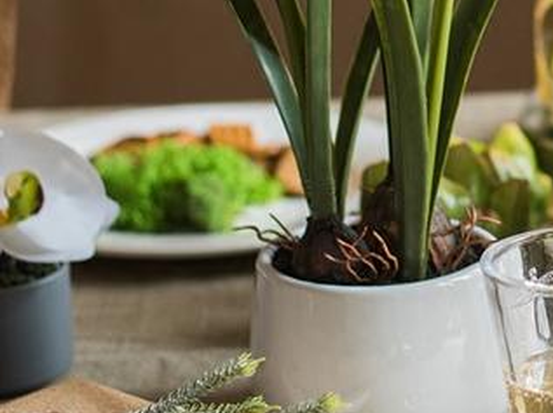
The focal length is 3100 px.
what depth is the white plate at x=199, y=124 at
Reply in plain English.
Approximately 1.89 meters.
